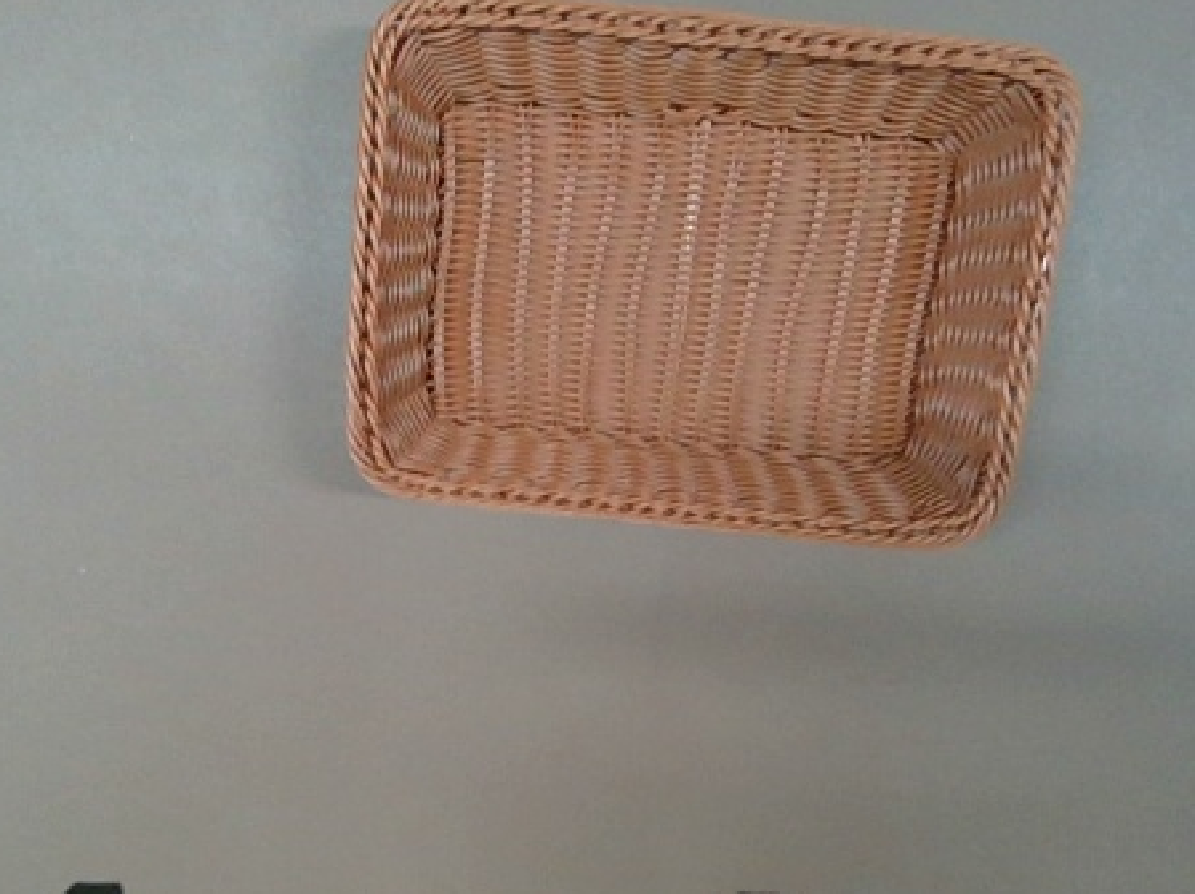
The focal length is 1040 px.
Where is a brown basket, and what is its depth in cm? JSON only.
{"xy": [703, 270], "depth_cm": 56.7}
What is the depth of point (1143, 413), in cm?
58.4
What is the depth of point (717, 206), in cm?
55.9
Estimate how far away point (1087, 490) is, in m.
0.595
